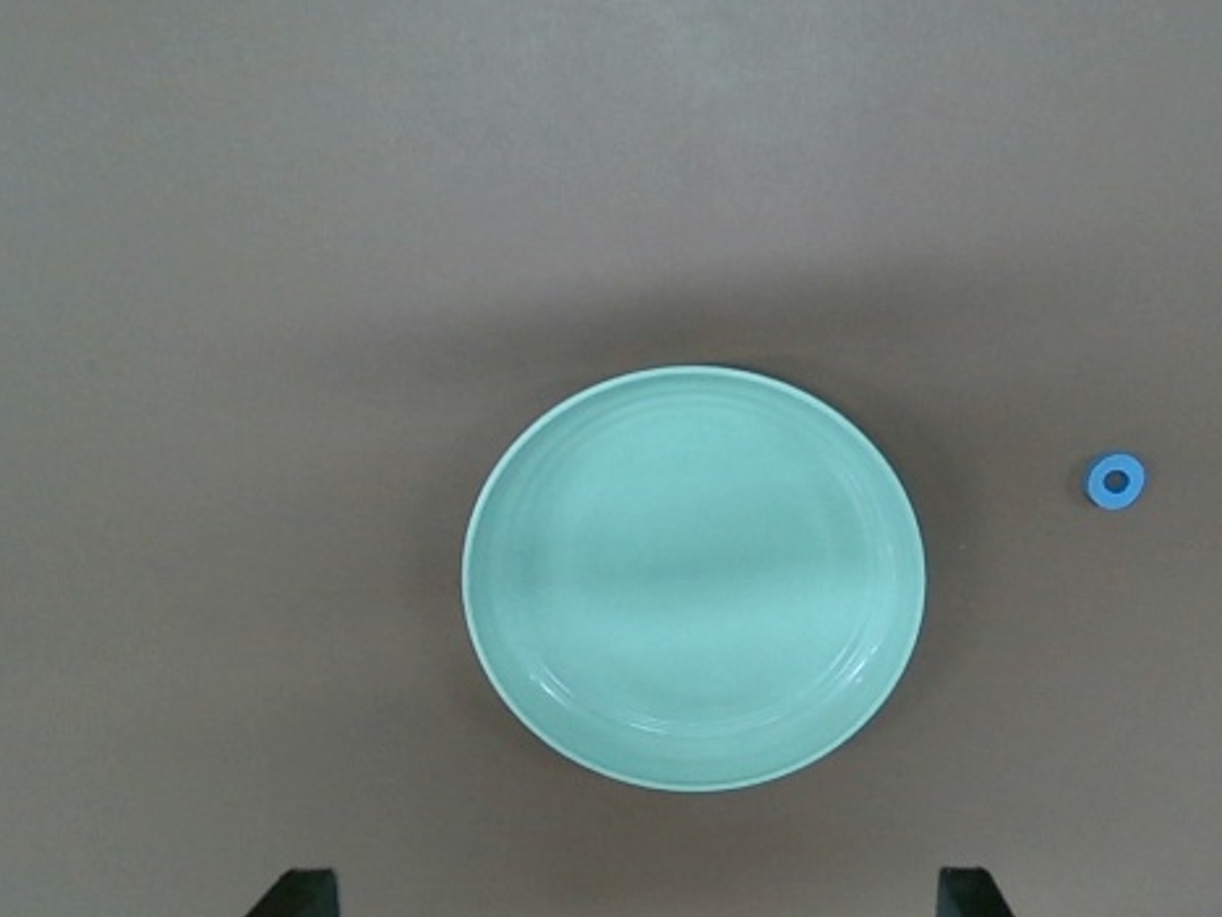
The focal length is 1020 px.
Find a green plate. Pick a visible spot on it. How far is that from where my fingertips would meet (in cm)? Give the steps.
Where the fingertips would meet: at (641, 890), depth ≈ 16.4 cm
Green plate: at (693, 547), depth ≈ 44.9 cm
Forward = object depth - fingertip depth = 44.9 - 16.4 = 28.5 cm
Right of the fingertips ≈ 0.5 cm
Down from the fingertips ≈ -4.5 cm
Distance = √(forward² + right² + down²) = √(28.5² + 0.5² + (-4.5)²) = 28.9 cm
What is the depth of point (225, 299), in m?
0.42
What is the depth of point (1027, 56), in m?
0.39
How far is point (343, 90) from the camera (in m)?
0.39
